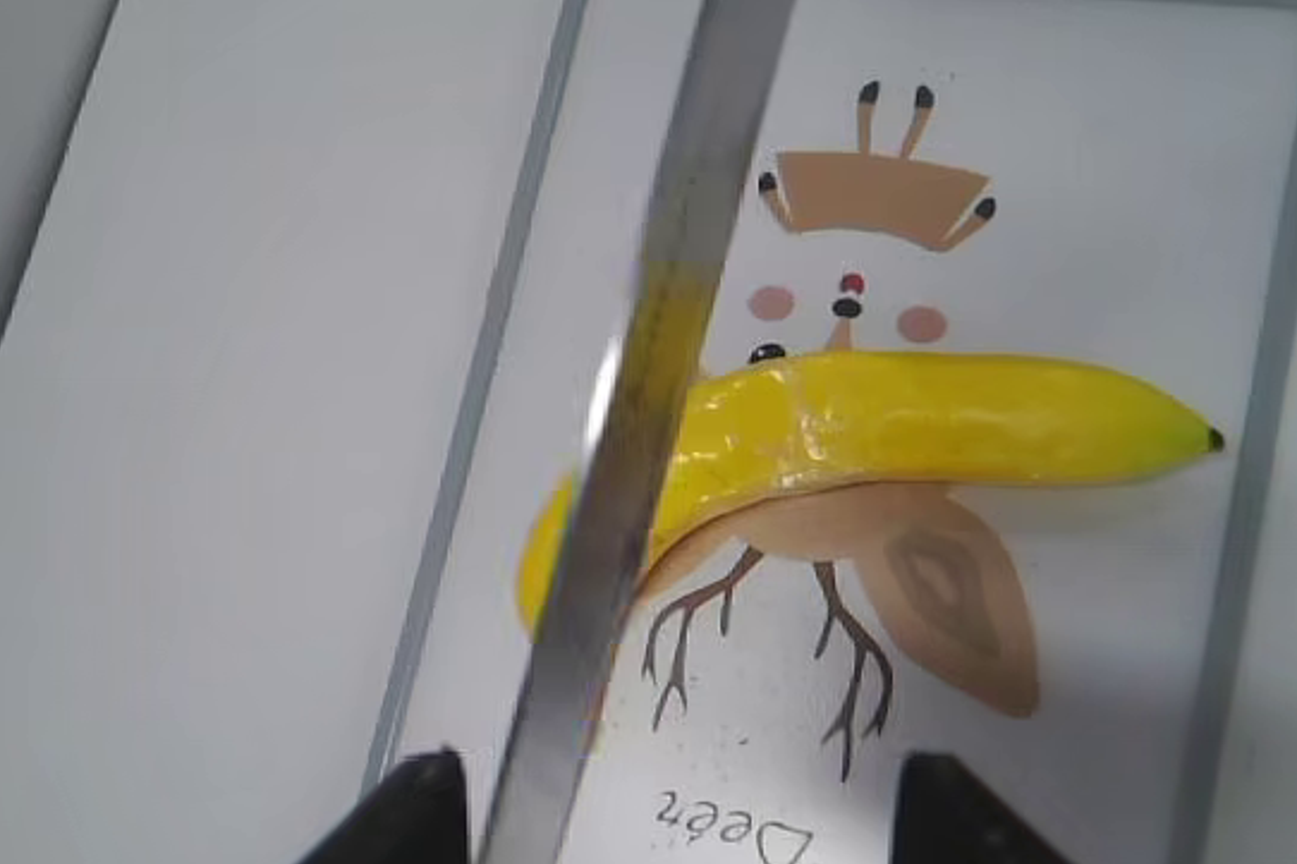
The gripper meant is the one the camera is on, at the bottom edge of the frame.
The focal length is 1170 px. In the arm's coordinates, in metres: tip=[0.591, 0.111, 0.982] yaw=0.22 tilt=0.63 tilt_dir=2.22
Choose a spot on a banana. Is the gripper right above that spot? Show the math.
Banana: pixel (795, 424)
Going straight down, the gripper lands at: (888, 812)
Gap right in the image ≈ -0.016 m
Gap up in the image ≈ 0.096 m
Image right, in the arm's axes = (cos(yaw), sin(yaw)) = (cos(0.22), sin(0.22)) = (0.976, 0.218)
Image up, in the arm's axes = (-sin(yaw), cos(yaw)) = (-0.218, 0.976)
Move = gap right · image right + gap up · image up = -0.016 · (0.976, 0.218) + 0.096 · (-0.218, 0.976) = (-0.037, 0.090) m
Goal = tip + move = (0.591, 0.111) + (-0.037, 0.090) = (0.554, 0.201) m
Distance to move = √((-0.037)² + 0.090²) = 0.097 m
Lined up (within 0.02 m)? 0.097 ≥ 0.02, so no
